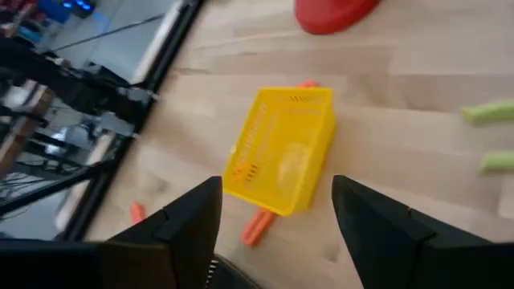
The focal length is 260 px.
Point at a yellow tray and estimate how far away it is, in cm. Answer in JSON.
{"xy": [279, 151], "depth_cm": 37.6}
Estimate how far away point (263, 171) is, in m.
0.377
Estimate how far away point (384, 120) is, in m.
0.310
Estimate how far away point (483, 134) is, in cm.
24.9
